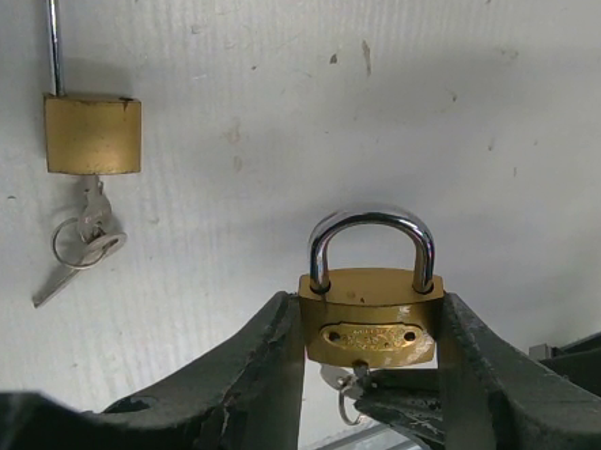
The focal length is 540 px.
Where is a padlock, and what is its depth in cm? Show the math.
Position in the image: (374, 317)
Endpoints: (299, 288), (442, 288)
Size in the image = 442 - 299 = 143 px
Actual size ~ 3.6 cm
Depth = focal length * actual size / size in the image = 540 * 3.6 / 143 = 13.6 cm
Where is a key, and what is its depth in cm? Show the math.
Position in the image: (102, 246)
Endpoints: (34, 297), (122, 232)
Size in the image = sqrt((122 - 34)**2 + (297 - 232)**2) = 109 px
Actual size ~ 4.3 cm
Depth = focal length * actual size / size in the image = 540 * 4.3 / 109 = 21.3 cm
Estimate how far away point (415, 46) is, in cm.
24.5
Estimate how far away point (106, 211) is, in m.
0.20
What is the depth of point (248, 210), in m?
0.24
